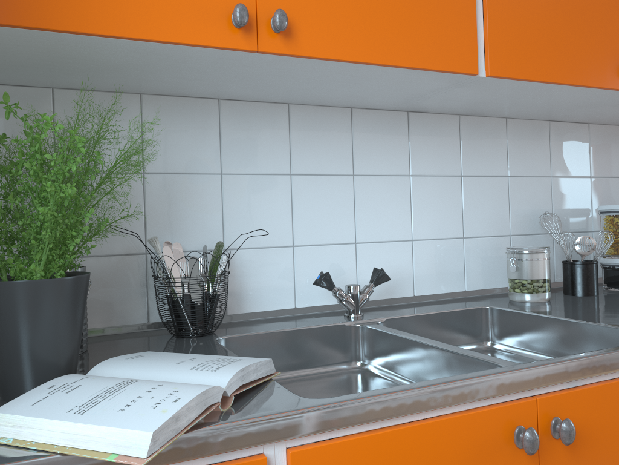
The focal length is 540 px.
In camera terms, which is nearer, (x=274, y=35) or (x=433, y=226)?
(x=274, y=35)

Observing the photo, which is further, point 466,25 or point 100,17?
point 466,25

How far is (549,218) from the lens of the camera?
5.77 ft

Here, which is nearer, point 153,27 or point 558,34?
point 153,27

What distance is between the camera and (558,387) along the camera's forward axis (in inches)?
33.6

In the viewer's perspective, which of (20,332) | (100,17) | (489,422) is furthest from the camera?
(100,17)

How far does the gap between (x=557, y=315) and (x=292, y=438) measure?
0.86 m

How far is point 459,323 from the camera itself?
1.39 metres

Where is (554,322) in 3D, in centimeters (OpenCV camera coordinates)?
(60, 22, 123)

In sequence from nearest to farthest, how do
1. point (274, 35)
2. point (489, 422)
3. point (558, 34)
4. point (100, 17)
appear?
point (489, 422), point (100, 17), point (274, 35), point (558, 34)

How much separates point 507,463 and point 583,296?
901 millimetres

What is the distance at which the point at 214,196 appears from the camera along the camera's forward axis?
1.31 metres

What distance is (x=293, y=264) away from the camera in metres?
1.39

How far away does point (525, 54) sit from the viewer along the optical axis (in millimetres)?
1241

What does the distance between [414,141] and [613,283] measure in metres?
0.76

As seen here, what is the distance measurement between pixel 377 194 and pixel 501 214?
0.46 meters

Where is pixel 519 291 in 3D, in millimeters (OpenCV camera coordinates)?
(620, 178, 1470)

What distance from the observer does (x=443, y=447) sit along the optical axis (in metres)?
0.75

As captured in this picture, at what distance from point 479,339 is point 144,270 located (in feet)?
2.87

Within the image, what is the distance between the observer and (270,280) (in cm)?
137

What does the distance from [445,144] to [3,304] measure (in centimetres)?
127

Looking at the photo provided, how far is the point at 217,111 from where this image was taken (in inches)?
51.8

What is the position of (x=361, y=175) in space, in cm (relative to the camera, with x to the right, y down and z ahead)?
(19, -14, 148)
